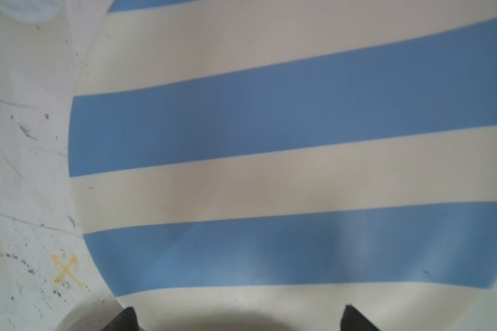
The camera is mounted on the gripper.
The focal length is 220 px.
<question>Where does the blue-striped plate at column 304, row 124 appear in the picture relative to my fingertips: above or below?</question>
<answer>Above.</answer>
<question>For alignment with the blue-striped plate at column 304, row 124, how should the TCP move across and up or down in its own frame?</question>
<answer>Right by 3.2 centimeters; up by 7.0 centimeters.</answer>
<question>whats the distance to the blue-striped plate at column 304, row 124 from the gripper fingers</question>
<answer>8.7 centimeters.</answer>
